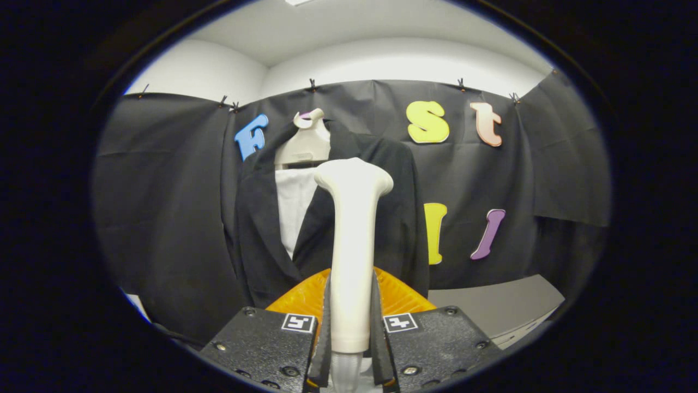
**Question:** Find the depth of the cream garment steamer located at 353,240.
**Answer:** 12.2 centimeters

**Question:** Which is farther from the spot the photo was taken from, pixel 360,243 or the black jacket located at 262,228?
**Answer:** The black jacket located at 262,228

**Question:** How far is pixel 214,261 from where the picture was taken?
**Answer:** 68.6 centimeters

